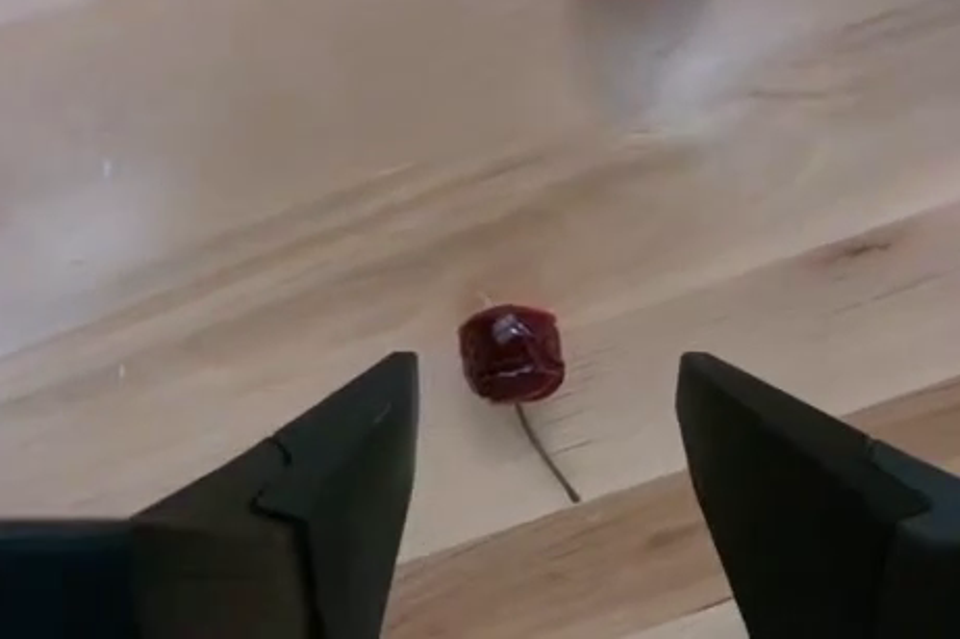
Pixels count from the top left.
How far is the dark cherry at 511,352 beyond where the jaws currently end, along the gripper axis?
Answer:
1.8 cm
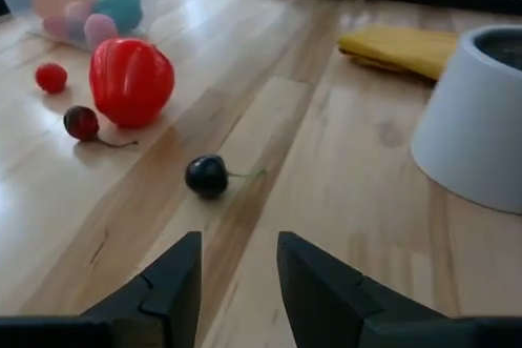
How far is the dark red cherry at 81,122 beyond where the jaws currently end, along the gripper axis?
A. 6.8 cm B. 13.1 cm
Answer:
B.
